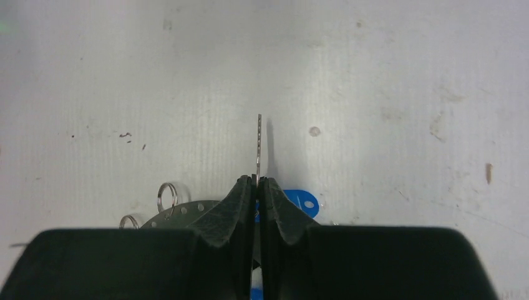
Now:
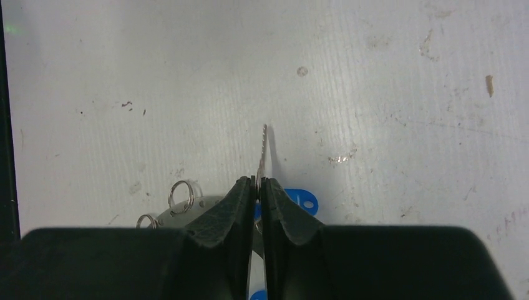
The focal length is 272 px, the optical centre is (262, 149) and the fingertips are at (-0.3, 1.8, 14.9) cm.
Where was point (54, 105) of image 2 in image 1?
[42, 124]
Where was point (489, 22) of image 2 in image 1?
[494, 114]
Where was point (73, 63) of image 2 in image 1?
[69, 82]
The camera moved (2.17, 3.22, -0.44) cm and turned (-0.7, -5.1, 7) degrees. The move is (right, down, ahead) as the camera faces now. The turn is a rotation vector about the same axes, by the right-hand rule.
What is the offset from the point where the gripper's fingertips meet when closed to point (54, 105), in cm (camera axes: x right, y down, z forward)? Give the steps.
Same point in image 1: (42, 124)
Lens distortion: small
Without the rotation = (42, 124) rotated by (0.7, 5.1, -7) degrees = (78, 146)
Disparity in y = 146 - 105 = 41 px
Pixels from centre = 146 - 149 = -3 px
Depth = (focal length · move down - pixels from centre · move ahead) / disparity = (272 · 3.22 - (-3) · (-0.44)) / 41 = (875.84 - 1.32) / 41 = 874.52 / 41 = 21.3 cm
Right of the camera ≈ -16.6 cm
Down from the camera ≈ -3.5 cm
From the fingertips = (right, down, depth) - fingertips = (-16.6, -3.5, 21.3) - (-0.3, 1.8, 14.9) = (-16.3, -5.3, 6.4) cm
Between the fingers? no
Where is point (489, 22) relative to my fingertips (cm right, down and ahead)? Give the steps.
Same point in image 1: (494, 114)
Lens distortion: small
Without the rotation = (494, 114) rotated by (0.7, 5.1, -7) degrees = (533, 75)
Disparity in y = 75 - 22 = 53 px
Pixels from centre = 75 - 149 = -74 px
Depth = (focal length · move down - pixels from centre · move ahead) / disparity = (272 · 3.22 - (-74) · (-0.44)) / 53 = (875.84 - 32.56) / 53 = 843.28 / 53 = 15.9 cm
Right of the camera ≈ 13.5 cm
Down from the camera ≈ -7.5 cm
From the fingertips = (right, down, depth) - fingertips = (13.5, -7.5, 15.9) - (-0.3, 1.8, 14.9) = (13.8, -9.3, 1.0) cm
Between the fingers? no
